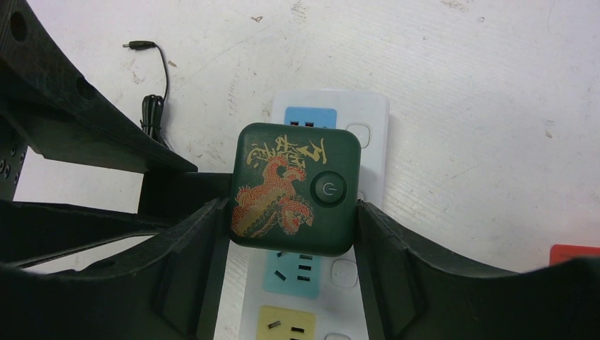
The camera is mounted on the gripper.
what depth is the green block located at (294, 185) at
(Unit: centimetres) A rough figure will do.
13 centimetres
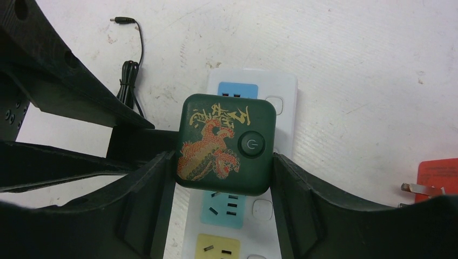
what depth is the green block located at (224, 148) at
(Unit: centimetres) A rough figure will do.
13 centimetres
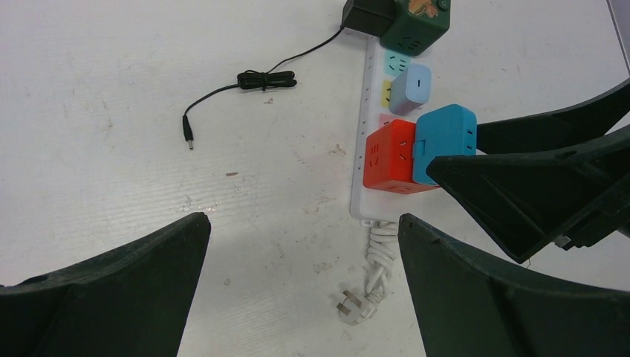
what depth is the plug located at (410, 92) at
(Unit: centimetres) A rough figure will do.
33 centimetres
